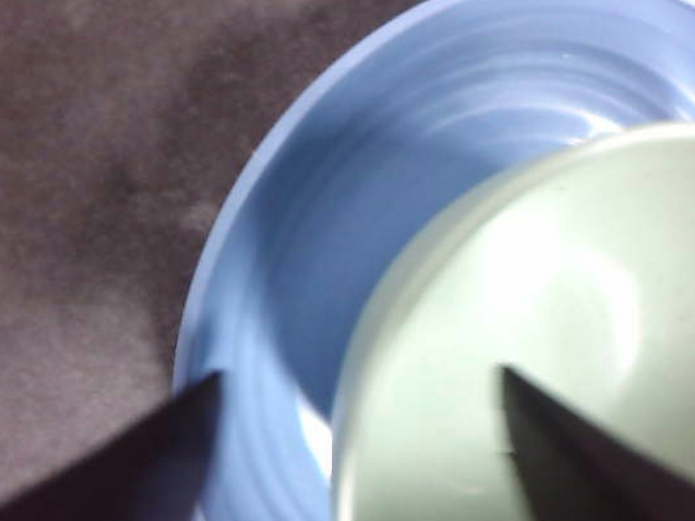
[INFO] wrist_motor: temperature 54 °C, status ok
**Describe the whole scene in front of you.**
A blue dish with ring-shaped ridges rests on a mottled dark brown surface, and a pale green bowl sits over part of it. Both are glossy and reflect bright light, and both run out of the frame on the right. Two blurry dark gripper fingers reach in from the bottom, one on the left and one in front of the green bowl.

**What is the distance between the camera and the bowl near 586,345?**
It's about 6.7 inches away.

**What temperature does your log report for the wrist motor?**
The log reports a wrist motor temperature of 54 °C.

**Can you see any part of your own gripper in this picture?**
Yes, its dark fingers.

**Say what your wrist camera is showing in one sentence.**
A pale green bowl sits over a ridged blue dish on a dark brown surface, with two dark gripper fingers at the bottom of the view.

